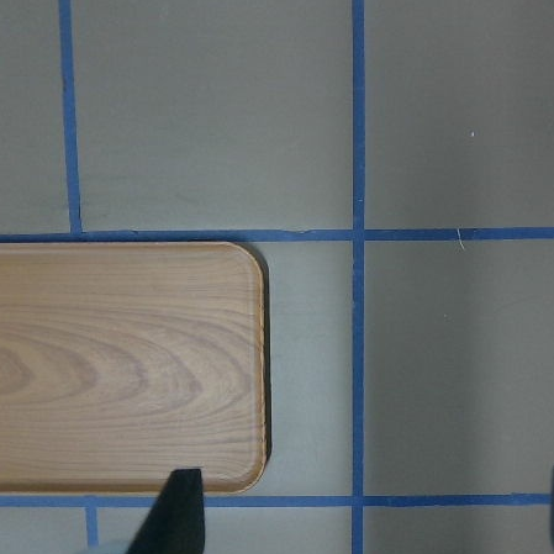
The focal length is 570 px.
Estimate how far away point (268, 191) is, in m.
0.487
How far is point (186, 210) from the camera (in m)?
0.489
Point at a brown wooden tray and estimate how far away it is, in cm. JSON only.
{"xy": [91, 362], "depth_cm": 50.2}
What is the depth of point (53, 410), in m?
0.507
